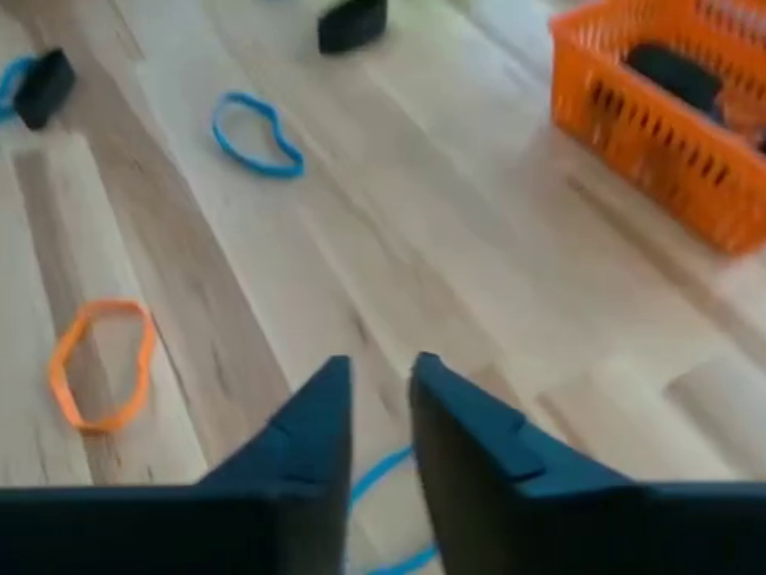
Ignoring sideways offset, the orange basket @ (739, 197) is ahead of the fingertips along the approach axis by 12.4 cm.
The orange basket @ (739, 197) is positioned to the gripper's right.
